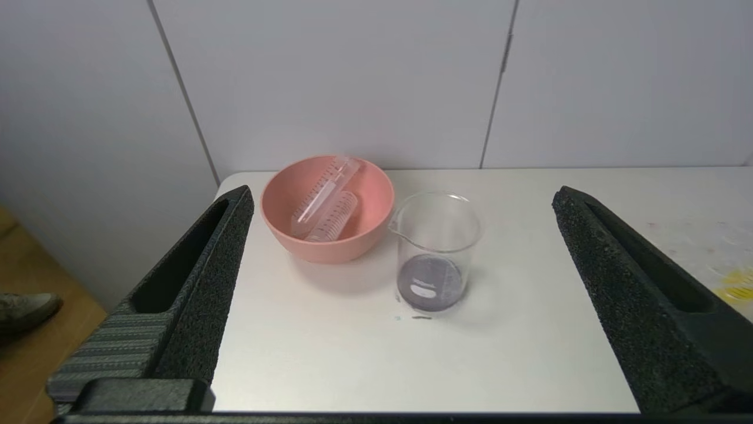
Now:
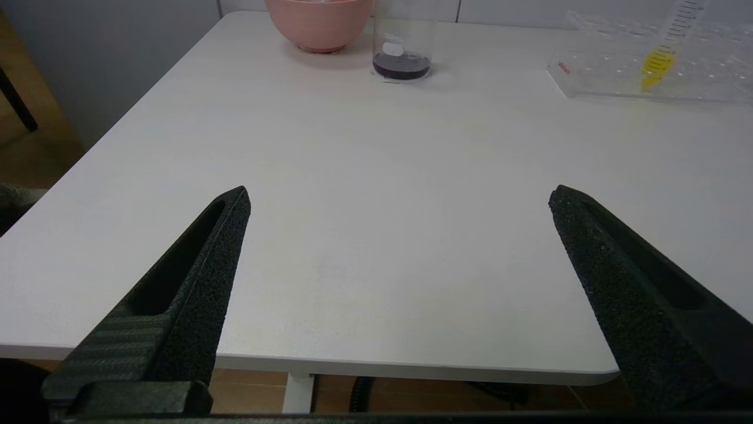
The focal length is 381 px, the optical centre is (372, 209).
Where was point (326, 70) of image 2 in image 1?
[343, 300]
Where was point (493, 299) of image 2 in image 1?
out of view
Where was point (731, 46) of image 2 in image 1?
out of view
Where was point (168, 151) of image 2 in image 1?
out of view
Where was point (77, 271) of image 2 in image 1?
out of view
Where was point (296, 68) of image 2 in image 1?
[309, 301]
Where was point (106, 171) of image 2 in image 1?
out of view
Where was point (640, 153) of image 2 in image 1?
out of view
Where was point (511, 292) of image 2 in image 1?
out of view
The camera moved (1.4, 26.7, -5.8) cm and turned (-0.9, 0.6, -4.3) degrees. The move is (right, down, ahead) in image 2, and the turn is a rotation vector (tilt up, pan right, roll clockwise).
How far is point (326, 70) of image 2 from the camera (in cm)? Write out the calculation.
Same point in image 1: (343, 300)
Lens distortion: small
With the camera's turn undone = (343, 300) rotated by (0.9, -0.6, 4.3) degrees = (333, 291)
Disparity in y = 291 − 70 = 221 px
Pixels from centre = 291 − 209 = 82 px
Depth = (focal length × move down − pixels from centre × move ahead) ÷ disparity = (381 × 26.7 − 82 × (-5.8)) ÷ 221 = (10172.7 − (-475.6)) ÷ 221 = 10648.3 ÷ 221 = 48.2 cm
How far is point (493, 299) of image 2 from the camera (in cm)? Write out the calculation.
Same point in image 1: out of view, so can't triangulate
Estimated depth ≈ 24.7 cm
